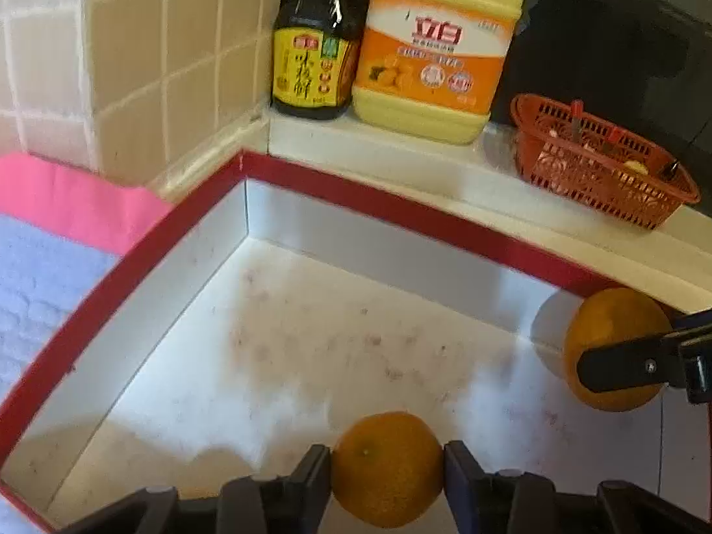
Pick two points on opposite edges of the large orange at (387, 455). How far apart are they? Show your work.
Real size ≈ 3.6 cm
Opposite edges: (387, 412), (387, 527)
Size in pixels = 527 - 412 = 115 px
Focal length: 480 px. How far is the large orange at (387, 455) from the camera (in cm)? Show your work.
Distance = focal length · real size / size in pixels = 480 · 3.6 / 115 = 15.0 cm
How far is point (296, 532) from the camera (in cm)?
10.2
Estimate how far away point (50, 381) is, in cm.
16.9
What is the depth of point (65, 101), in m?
0.22
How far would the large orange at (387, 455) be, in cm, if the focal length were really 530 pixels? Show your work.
Distance = focal length · real size / size in pixels = 530 · 3.6 / 115 = 16.6 cm
